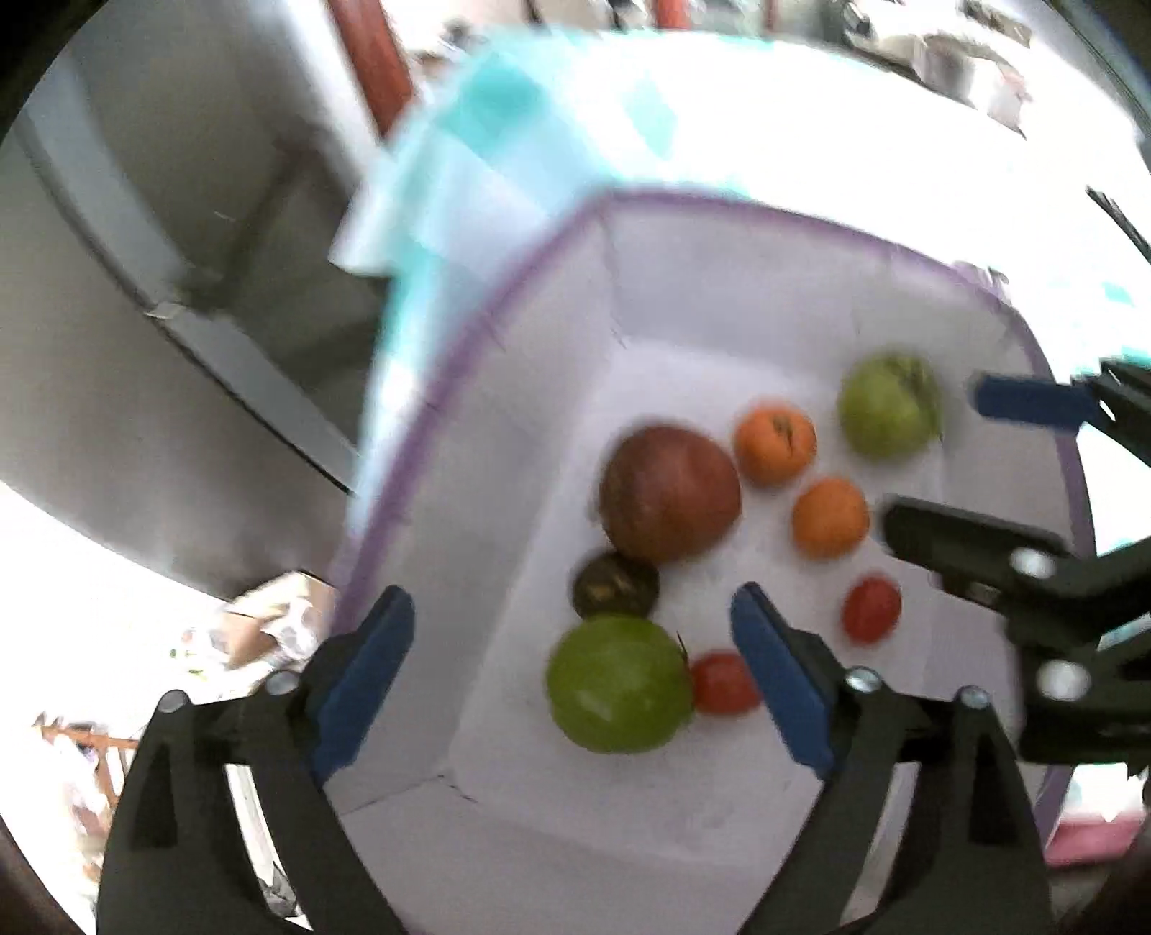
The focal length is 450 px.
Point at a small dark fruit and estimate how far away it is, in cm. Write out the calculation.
Location: (614, 587)
Opposite edges: (572, 586), (659, 582)
Span in the image = sqrt((659 - 572)**2 + (586 - 582)**2) = 87 px
Actual span ~ 4.7 cm
Distance from the camera = focal length * actual span / span in the image = 450 * 4.7 / 87 = 24.3 cm
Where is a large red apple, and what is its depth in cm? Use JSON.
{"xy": [668, 493], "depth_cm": 19.6}
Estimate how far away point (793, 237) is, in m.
0.197
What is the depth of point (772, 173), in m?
0.338
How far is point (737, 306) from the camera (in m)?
0.250
